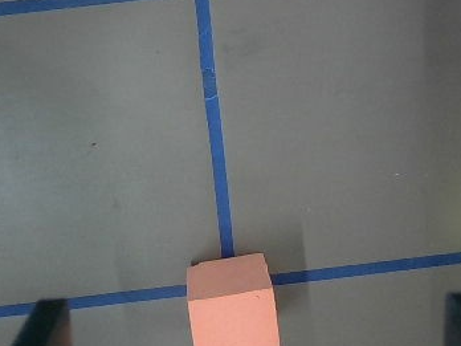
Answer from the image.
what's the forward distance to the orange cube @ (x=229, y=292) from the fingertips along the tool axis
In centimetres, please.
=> 26.8 centimetres or so.
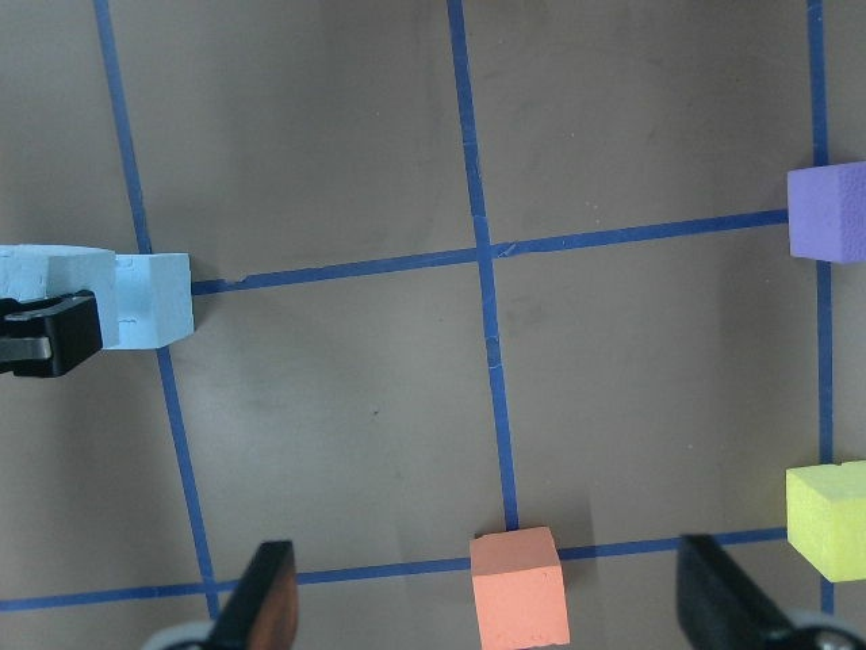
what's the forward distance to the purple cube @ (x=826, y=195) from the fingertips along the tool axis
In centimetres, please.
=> 24.5 centimetres or so.
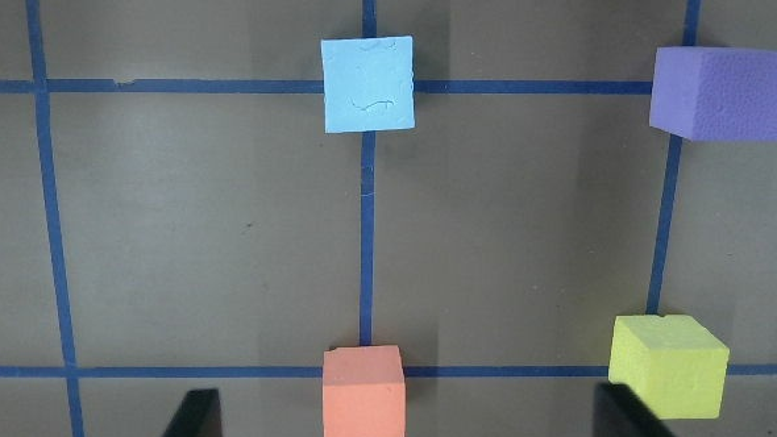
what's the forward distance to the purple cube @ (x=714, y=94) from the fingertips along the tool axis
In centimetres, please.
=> 25.4 centimetres or so.
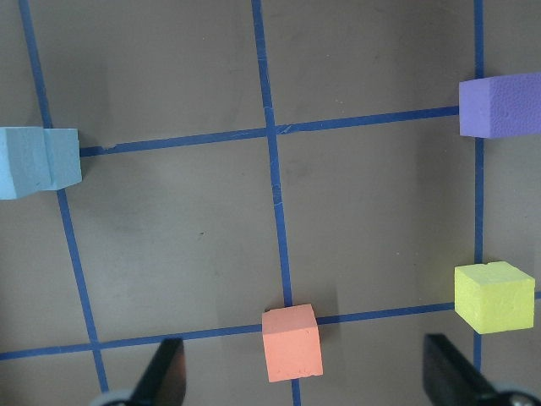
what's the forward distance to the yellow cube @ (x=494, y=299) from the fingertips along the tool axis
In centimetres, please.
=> 26.2 centimetres or so.
